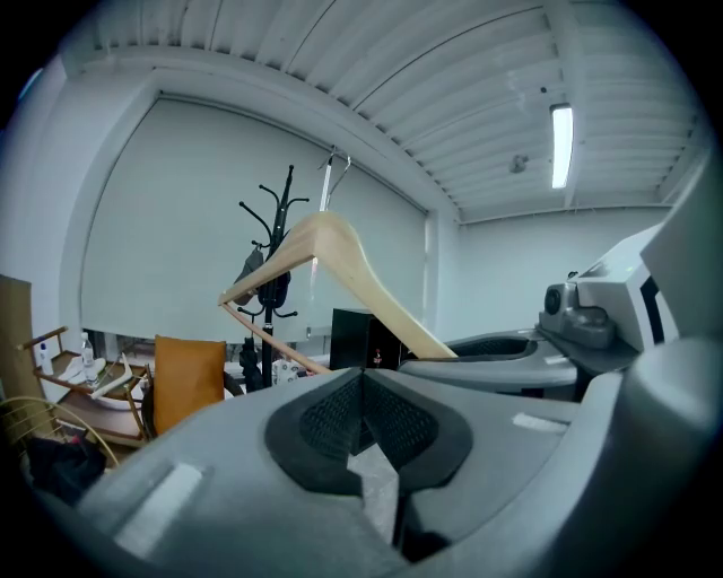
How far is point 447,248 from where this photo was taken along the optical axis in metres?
2.633

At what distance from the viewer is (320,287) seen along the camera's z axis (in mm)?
1410

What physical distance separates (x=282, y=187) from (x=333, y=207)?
480mm

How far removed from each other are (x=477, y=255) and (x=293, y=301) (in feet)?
10.485

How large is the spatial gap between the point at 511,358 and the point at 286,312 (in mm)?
1329

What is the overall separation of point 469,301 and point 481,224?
152.7cm

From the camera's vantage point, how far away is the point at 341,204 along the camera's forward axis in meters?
1.529

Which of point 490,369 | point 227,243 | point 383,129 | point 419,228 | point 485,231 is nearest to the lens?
point 490,369

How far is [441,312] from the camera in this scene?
2451mm

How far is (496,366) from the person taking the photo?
0.216ft

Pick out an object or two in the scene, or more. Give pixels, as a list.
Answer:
- hanger (338, 271)

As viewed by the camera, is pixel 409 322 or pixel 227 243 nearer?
pixel 409 322

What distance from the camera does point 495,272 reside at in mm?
2585

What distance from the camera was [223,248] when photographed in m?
0.931

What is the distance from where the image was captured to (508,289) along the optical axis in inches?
94.89

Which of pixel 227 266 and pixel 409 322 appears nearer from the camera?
pixel 409 322

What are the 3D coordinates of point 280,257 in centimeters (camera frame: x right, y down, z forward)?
(-8.5, -3.1, 16.8)

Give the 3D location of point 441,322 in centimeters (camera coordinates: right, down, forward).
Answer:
(122.3, 54.0, 245.6)
